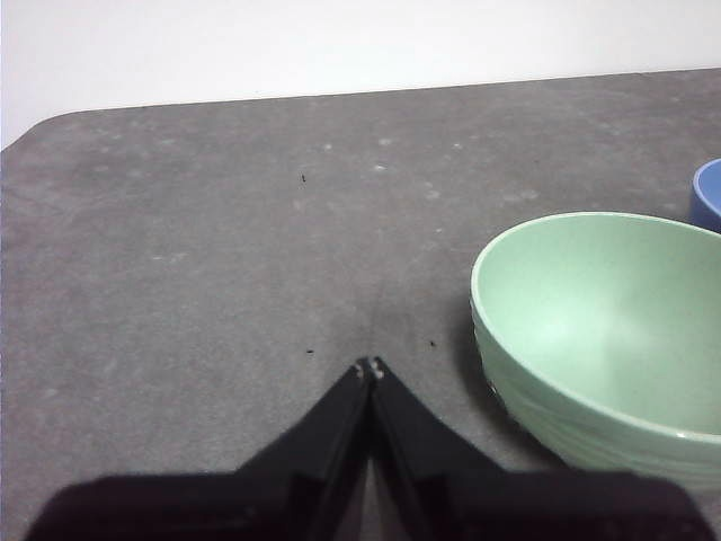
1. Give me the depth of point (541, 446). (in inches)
10.0 inches
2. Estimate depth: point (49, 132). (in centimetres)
66.3 centimetres
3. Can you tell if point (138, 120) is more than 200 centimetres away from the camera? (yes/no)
No
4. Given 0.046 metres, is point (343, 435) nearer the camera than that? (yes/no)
No
